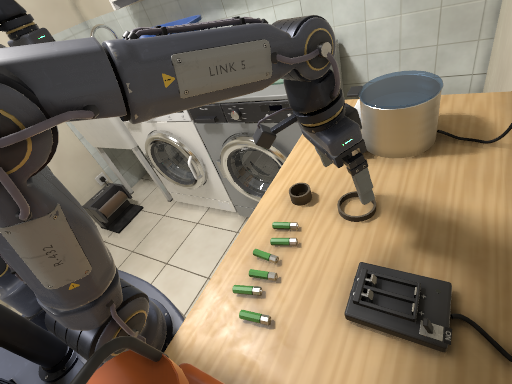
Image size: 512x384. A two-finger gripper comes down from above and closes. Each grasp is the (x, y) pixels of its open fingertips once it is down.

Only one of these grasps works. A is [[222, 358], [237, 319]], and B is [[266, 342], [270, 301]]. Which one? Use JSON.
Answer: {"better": "B", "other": "misses"}

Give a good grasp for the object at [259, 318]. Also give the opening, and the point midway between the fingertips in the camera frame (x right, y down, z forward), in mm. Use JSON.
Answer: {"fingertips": [[252, 331], [258, 308]], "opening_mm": 36, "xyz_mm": [0, 194, 443]}

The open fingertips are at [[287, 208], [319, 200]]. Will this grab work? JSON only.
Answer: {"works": false, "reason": "slips"}

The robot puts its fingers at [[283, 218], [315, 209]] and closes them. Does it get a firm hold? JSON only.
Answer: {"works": false, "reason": "misses"}

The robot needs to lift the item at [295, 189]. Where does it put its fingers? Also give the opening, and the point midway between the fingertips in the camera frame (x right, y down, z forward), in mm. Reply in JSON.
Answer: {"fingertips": [[286, 200], [316, 192]], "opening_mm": 65, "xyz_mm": [94, 10, 609]}

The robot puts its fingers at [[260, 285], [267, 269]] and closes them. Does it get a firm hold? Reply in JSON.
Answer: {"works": true}

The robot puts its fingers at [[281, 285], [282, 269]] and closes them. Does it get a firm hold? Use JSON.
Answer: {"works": false, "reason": "slips"}

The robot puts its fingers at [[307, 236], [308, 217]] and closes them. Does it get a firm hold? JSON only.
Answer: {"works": false, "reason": "misses"}

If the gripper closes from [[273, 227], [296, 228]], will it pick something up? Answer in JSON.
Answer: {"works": false, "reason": "too_narrow"}

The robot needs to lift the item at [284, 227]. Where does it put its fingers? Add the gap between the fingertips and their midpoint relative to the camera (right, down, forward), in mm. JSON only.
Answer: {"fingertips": [[283, 237], [285, 218]], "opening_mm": 46, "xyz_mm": [55, 69, 562]}

